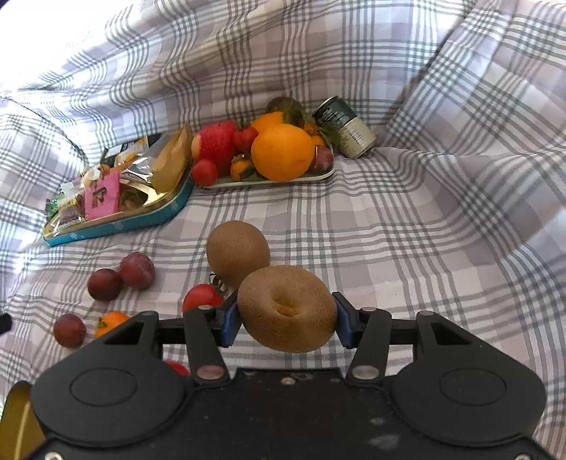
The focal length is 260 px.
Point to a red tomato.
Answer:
[202, 298]

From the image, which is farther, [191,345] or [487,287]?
[487,287]

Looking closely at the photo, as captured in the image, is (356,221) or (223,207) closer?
(356,221)

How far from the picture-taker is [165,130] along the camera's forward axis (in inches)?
17.15

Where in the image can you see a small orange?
(110, 321)

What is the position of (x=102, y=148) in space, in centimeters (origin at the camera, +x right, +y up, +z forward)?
(-39.2, 17.4, 43.4)

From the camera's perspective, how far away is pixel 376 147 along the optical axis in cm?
36.6

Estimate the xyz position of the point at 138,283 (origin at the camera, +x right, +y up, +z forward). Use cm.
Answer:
(-14.9, -5.1, 22.8)

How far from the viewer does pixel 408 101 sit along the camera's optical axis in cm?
30.2

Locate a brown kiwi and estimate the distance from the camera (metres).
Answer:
(287, 309), 0.106 metres

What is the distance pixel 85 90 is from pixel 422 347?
1.811ft

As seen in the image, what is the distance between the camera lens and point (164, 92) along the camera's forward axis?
1.213 feet

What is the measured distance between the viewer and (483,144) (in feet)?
0.658

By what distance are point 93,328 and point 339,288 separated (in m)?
0.251

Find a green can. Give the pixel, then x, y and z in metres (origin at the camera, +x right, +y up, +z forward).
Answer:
(345, 127), at (0.081, 0.151, 0.359)

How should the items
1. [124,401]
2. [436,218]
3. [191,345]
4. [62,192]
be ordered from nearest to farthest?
[124,401] → [191,345] → [436,218] → [62,192]

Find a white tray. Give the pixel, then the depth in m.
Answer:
(311, 177), 0.314 m

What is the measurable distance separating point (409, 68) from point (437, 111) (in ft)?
0.267

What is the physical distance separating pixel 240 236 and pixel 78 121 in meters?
0.489

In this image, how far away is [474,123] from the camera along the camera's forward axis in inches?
8.33

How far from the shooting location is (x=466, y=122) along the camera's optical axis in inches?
8.84

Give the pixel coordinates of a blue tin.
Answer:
[142, 221]

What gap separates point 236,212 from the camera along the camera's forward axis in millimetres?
306
